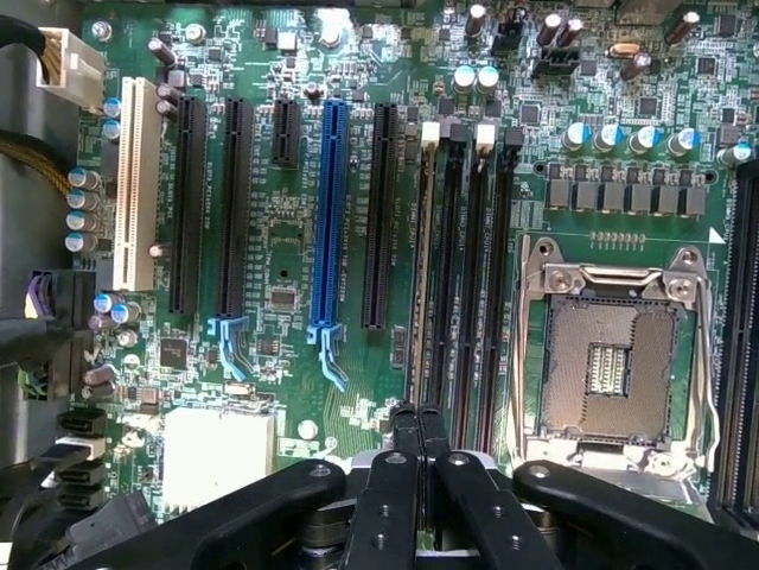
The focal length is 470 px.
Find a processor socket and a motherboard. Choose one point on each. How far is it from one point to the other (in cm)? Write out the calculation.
Processor socket: at (617, 356), depth ≈ 18.7 cm
Motherboard: at (297, 236), depth ≈ 19.7 cm
Gap in the image plane ≈ 13.9 cm
Depth gap = 19.7 − 18.7 = 1.0 cm
Total distance = √(gap in the image plane² + depth gap²) = √(13.9² + 1.0²) = 13.9 cm
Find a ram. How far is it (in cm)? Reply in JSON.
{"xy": [419, 285], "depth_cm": 19.1}
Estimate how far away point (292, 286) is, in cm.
19.8
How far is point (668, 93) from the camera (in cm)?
18.3
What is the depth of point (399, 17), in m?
0.191
